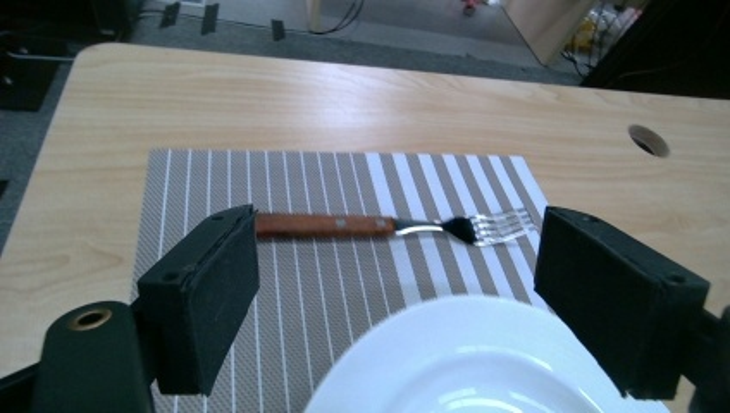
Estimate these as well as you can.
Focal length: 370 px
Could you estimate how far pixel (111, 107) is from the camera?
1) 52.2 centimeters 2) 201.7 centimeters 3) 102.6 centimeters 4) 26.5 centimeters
4) 26.5 centimeters

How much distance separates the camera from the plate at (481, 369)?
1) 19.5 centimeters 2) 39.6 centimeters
1) 19.5 centimeters

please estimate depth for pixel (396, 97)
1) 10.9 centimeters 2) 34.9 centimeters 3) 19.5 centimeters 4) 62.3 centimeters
2) 34.9 centimeters

